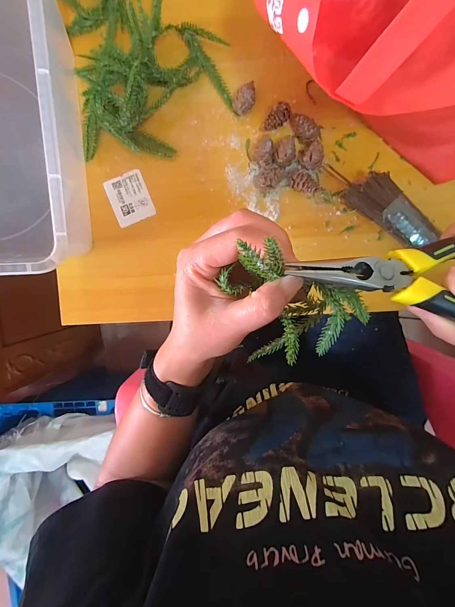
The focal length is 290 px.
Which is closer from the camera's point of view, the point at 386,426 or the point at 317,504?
the point at 317,504

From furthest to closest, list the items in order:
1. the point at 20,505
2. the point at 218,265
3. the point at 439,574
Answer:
the point at 20,505 → the point at 439,574 → the point at 218,265

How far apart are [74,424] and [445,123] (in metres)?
0.727

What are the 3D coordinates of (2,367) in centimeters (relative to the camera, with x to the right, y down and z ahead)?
(-41.0, 11.6, 52.4)

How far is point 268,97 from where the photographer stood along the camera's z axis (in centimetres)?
33.2

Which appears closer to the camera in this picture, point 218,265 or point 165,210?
point 218,265

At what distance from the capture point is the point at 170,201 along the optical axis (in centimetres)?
34.9

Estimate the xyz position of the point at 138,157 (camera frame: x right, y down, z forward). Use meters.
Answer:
(-0.107, -0.175, 0.345)

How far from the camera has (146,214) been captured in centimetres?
35.3

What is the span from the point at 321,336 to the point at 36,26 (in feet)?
1.003

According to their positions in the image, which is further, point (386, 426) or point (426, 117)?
point (426, 117)

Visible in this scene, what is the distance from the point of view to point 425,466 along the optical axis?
188 millimetres

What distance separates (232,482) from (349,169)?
0.344 meters

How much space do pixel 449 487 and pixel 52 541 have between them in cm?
28.8

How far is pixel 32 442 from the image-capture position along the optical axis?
54.5 centimetres

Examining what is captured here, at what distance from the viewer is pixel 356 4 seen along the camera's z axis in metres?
0.200

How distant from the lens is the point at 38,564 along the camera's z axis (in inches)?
8.54

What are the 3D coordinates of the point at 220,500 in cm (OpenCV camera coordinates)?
(-0.5, 12.9, 18.9)

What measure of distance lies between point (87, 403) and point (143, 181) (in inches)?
18.64

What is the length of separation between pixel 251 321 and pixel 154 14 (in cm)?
36.1

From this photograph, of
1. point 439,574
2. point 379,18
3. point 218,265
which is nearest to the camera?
point 218,265

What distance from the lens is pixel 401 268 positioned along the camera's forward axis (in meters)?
0.162

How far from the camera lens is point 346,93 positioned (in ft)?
0.720
